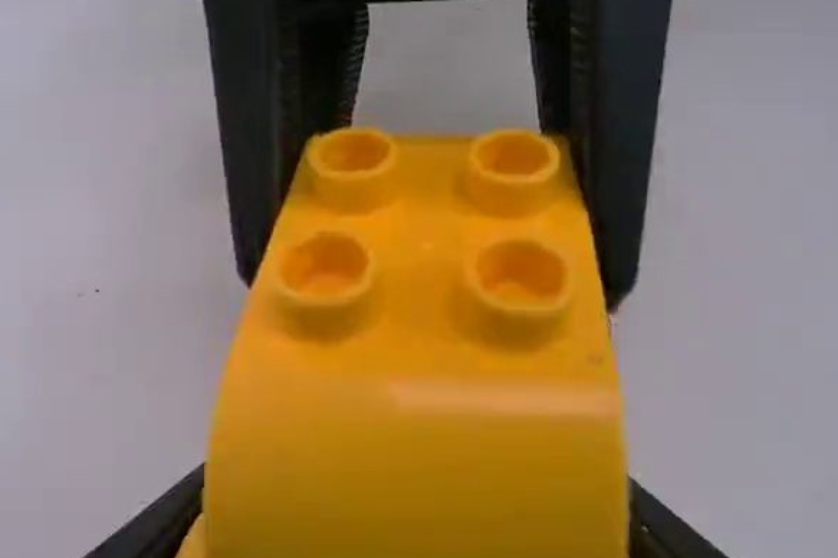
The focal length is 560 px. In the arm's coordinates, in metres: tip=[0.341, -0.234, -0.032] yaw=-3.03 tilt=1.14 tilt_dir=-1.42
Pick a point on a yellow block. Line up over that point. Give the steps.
Yellow block: at (417, 496)
Spot straight below the gripper: (403, 489)
Error right in the picture ≈ 0.004 m
Error up in the picture ≈ -0.018 m
Picture right, in the arm's axes = (cos(yaw), sin(yaw)) = (cos(-3.03), sin(-3.03)) = (-0.994, -0.111)
Picture up, in the arm's axes = (-sin(yaw), cos(yaw)) = (0.111, -0.994)
Move = error right × picture right + error up × picture up = 0.004 × (-0.994, -0.111) + (-0.018) × (0.111, -0.994) = (-0.006, 0.017) m
Target = tip + move = (0.341, -0.234) + (-0.006, 0.017) = (0.335, -0.217) m
Distance to move = √((-0.006)² + 0.017²) = 0.018 m
Lined up before moving (within 0.02 m)? 0.018 < 0.02, so yes
